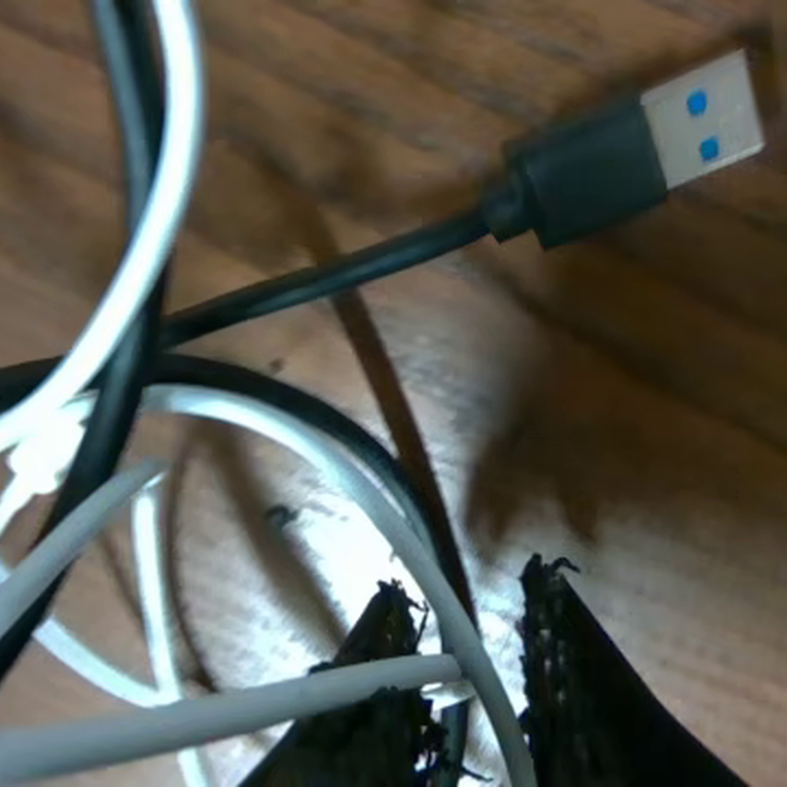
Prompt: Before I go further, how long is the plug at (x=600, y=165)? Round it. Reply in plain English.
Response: The physical length of the plug at (x=600, y=165) comes to roughly 0.04 metres.

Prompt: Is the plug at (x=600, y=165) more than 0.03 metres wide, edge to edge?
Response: nope

